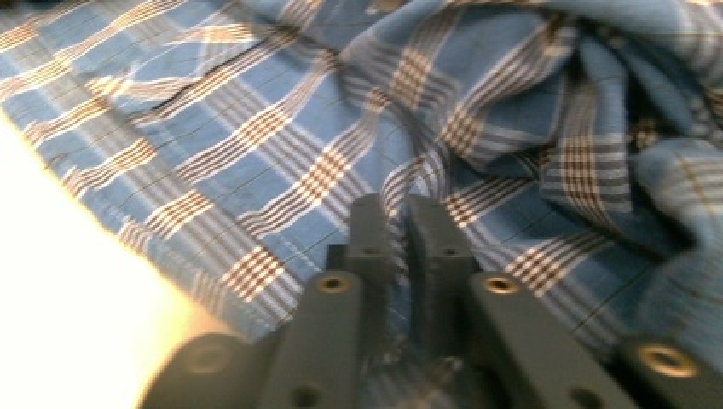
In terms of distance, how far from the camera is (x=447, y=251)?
0.078m

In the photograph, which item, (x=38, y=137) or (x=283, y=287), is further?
(x=38, y=137)

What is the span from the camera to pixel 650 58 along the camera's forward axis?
0.278 ft

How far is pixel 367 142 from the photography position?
0.449 ft

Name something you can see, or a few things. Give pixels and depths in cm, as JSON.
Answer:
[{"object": "shirt", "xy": [256, 128], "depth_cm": 15.0}]

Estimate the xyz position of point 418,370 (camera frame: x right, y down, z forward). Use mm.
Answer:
(14, 39, 87)

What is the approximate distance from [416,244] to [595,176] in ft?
0.163

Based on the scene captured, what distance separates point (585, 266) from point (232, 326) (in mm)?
95

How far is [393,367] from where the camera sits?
3.46 inches

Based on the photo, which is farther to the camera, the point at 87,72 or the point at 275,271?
the point at 87,72

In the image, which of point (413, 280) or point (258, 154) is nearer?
point (413, 280)

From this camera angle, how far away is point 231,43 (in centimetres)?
17.4

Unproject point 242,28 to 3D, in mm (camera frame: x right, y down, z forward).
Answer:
(-57, -85, 178)

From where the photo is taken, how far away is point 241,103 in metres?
0.160

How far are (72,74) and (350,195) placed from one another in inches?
6.09

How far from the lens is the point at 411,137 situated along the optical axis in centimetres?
13.5

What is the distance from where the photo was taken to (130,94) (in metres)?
0.166

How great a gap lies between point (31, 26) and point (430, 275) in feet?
0.785
